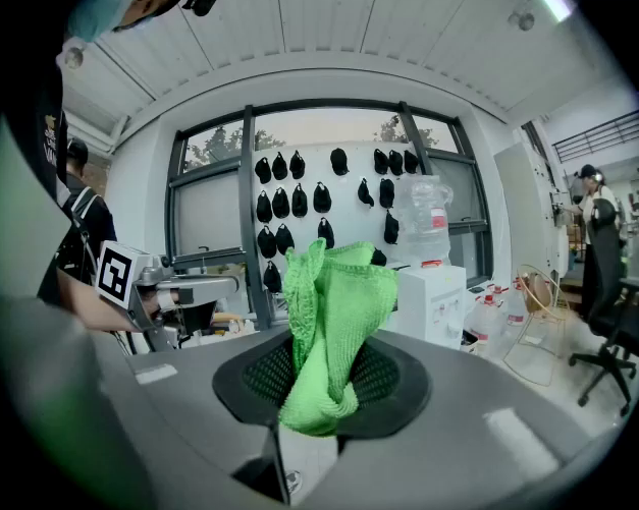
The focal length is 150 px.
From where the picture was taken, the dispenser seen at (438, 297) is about 0.629 m away.
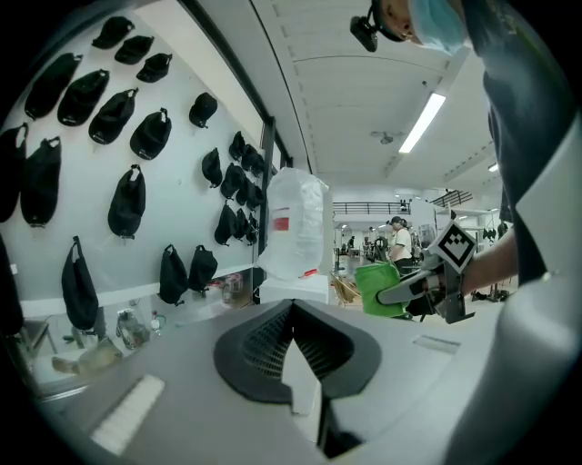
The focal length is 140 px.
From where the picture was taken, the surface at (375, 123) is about 1.633 m away.
